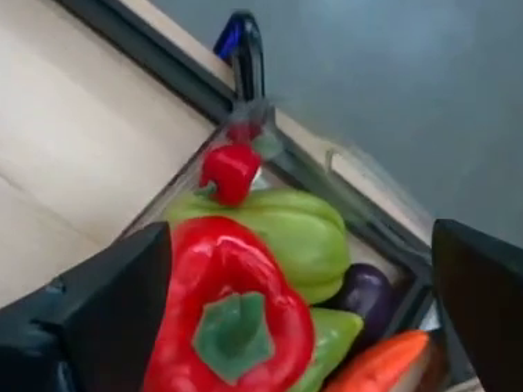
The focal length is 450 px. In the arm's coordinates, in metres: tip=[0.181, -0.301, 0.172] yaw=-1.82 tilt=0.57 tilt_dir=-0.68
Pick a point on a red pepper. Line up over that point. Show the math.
Red pepper: pixel (223, 312)
Going straight down, the gripper lands at: (234, 246)
Offset right in the image ≈ -0.005 m
Offset up in the image ≈ -0.023 m
Image right, in the arm's axes = (cos(yaw), sin(yaw)) = (cos(-1.82), sin(-1.82)) = (-0.247, -0.969)
Image up, in the arm's axes = (-sin(yaw), cos(yaw)) = (0.969, -0.247)
Move = offset right × image right + offset up × image up = -0.005 × (-0.247, -0.969) + (-0.023) × (0.969, -0.247) = (-0.021, 0.011) m
New position = tip + move = (0.181, -0.301) + (-0.021, 0.011) = (0.160, -0.290) m
Length of the move = √((-0.021)² + 0.011²) = 0.024 m
Lined up before moving (within 0.02 m)? 0.024 ≥ 0.02, so no
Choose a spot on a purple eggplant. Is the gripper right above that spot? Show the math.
Purple eggplant: pixel (365, 292)
Going straight down, the gripper lands at: (234, 246)
Offset right in the image ≈ 0.101 m
Offset up in the image ≈ -0.029 m
Image right, in the arm's axes = (cos(yaw), sin(yaw)) = (cos(-1.82), sin(-1.82)) = (-0.247, -0.969)
Image up, in the arm's axes = (-sin(yaw), cos(yaw)) = (0.969, -0.247)
Move = offset right × image right + offset up × image up = 0.101 × (-0.247, -0.969) + (-0.029) × (0.969, -0.247) = (-0.053, -0.091) m
New position = tip + move = (0.181, -0.301) + (-0.053, -0.091) = (0.128, -0.392) m
Length of the move = √((-0.053)² + (-0.091)²) = 0.105 m
Lined up (within 0.02 m)? 0.105 ≥ 0.02, so no
